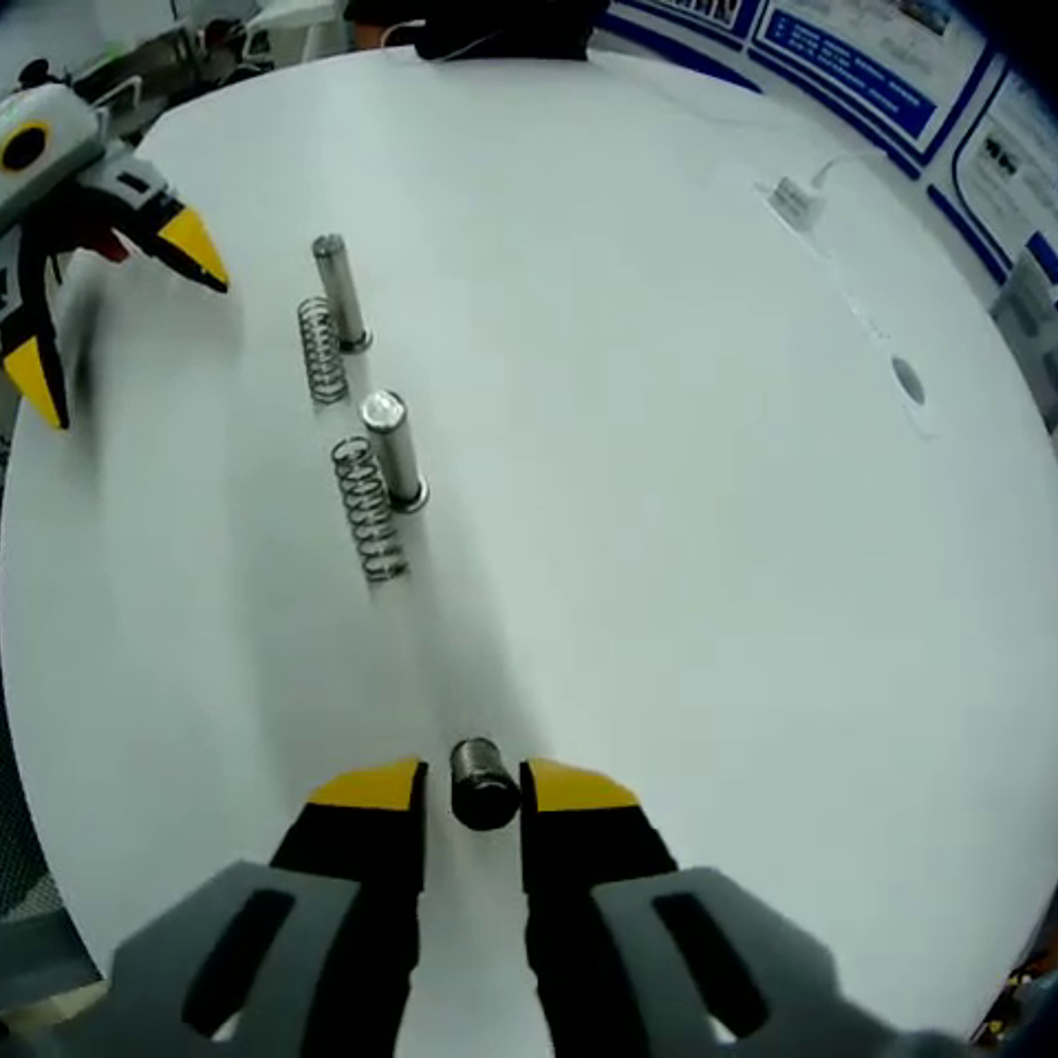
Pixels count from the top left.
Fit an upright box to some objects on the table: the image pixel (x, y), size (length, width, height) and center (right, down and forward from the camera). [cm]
silver metal pin: [384, 415]; [1.3, 1.2, 5.8]; [-3.9, -2.0, 13.7] cm
silver metal pin: [331, 254]; [1.2, 1.2, 5.9]; [-6.9, -8.9, 15.3] cm

